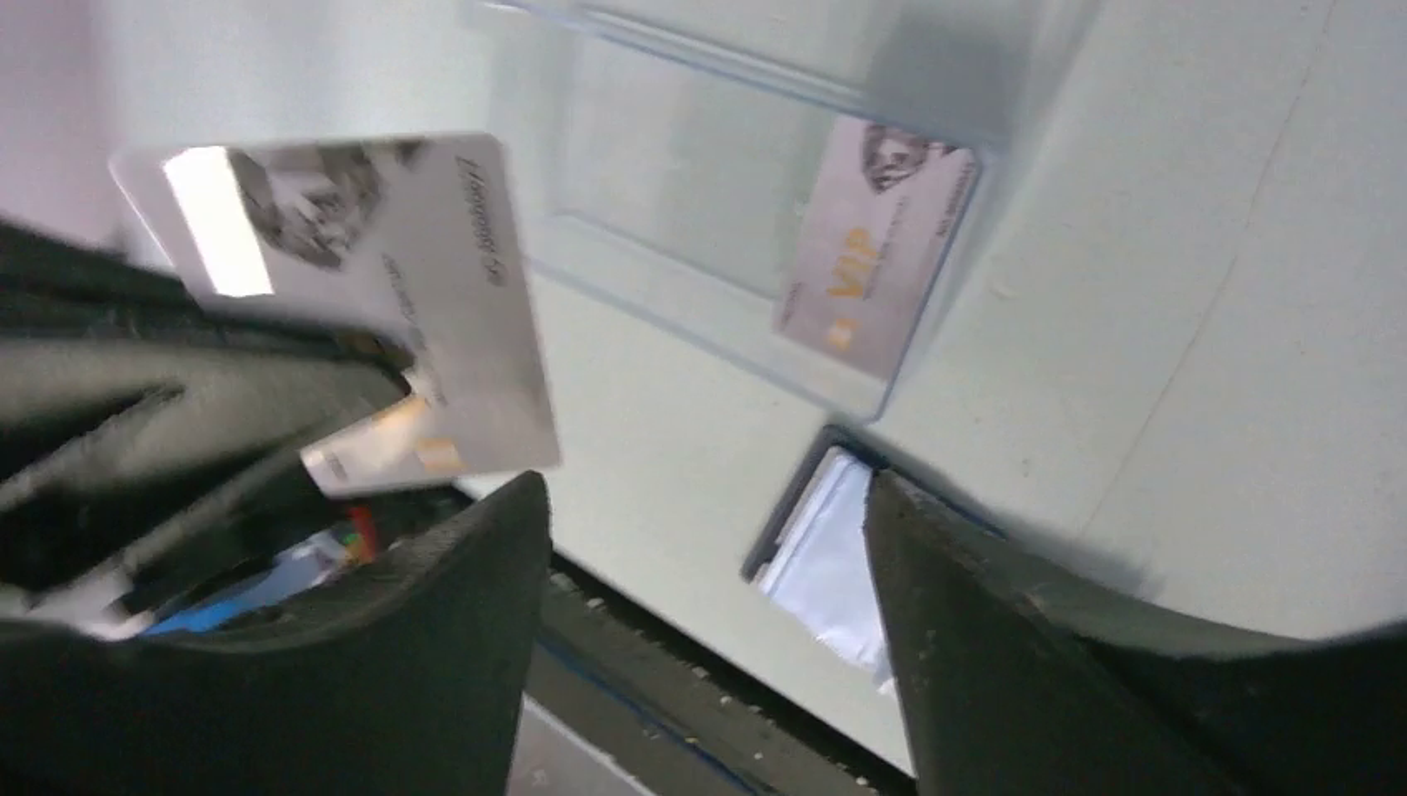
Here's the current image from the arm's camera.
Q1. I need the length of the protruding credit card at (896, 178). Answer in a sentence.
A1. The maximum extent of the protruding credit card at (896, 178) is roughly 3.2 in.

Q2. The protruding credit card at (896, 178) — how wide is it in reality? Answer in a sentence.
A2. The real-world width of the protruding credit card at (896, 178) is close to 2.0 in.

